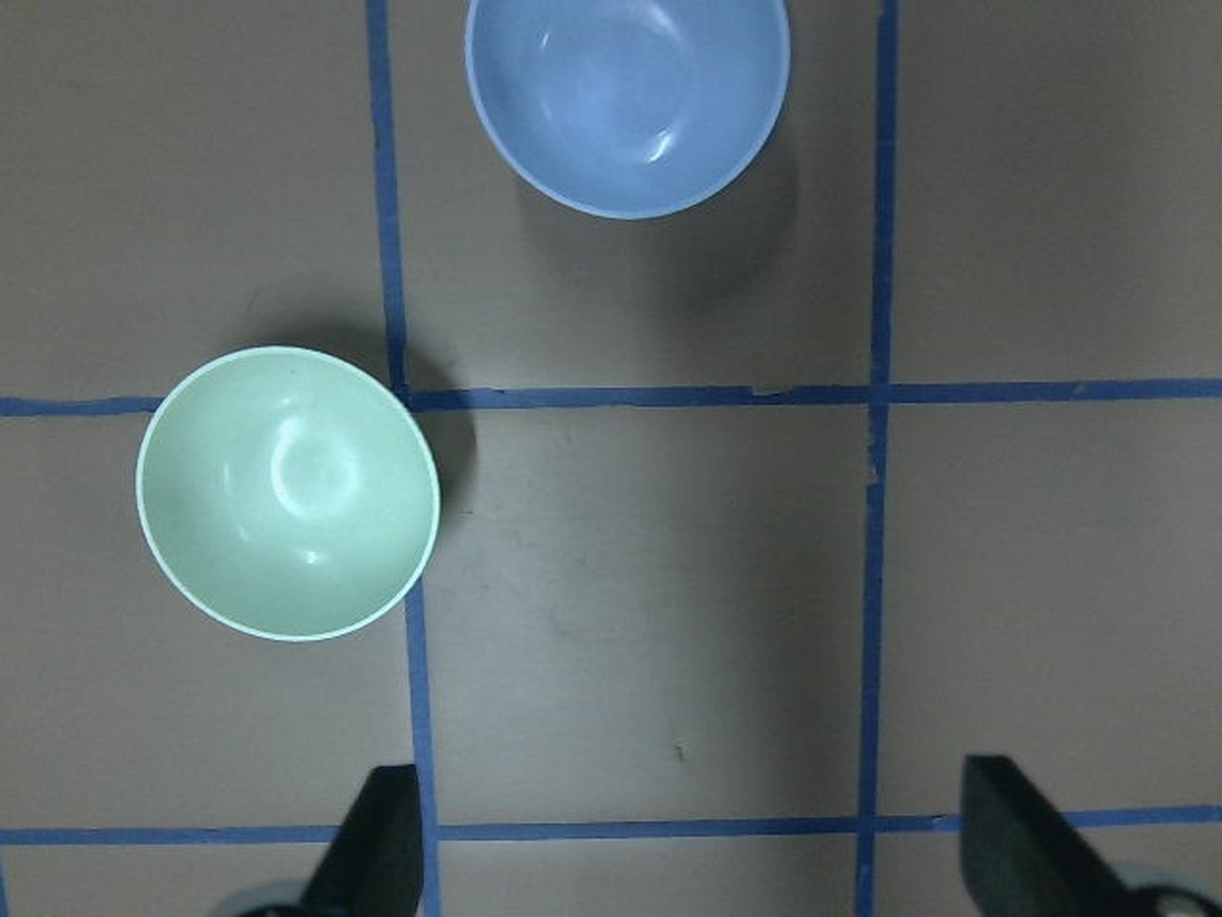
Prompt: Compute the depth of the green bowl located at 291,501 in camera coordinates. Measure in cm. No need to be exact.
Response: 45 cm.

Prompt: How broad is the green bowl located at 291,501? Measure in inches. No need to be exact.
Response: 5 in.

